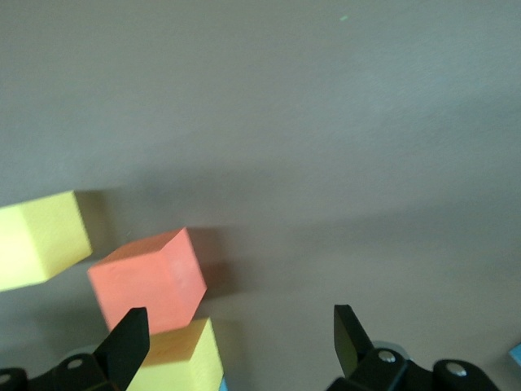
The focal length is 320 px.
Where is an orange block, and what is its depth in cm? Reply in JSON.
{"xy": [152, 273], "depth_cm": 22.6}
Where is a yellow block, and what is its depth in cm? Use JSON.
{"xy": [44, 239], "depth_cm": 23.9}
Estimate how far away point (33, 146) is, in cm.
27.7
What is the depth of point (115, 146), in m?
0.27
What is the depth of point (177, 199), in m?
0.28
